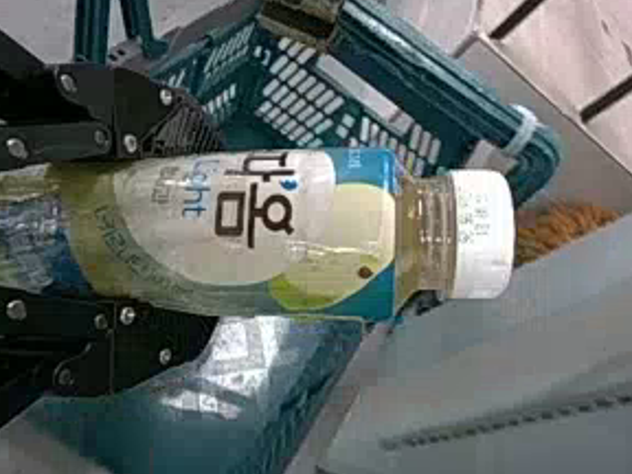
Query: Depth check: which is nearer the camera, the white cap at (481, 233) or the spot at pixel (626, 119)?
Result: The white cap at (481, 233).
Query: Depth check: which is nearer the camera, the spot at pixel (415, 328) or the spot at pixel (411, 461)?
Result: The spot at pixel (415, 328).
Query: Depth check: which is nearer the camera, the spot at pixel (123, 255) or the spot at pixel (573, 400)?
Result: The spot at pixel (123, 255).
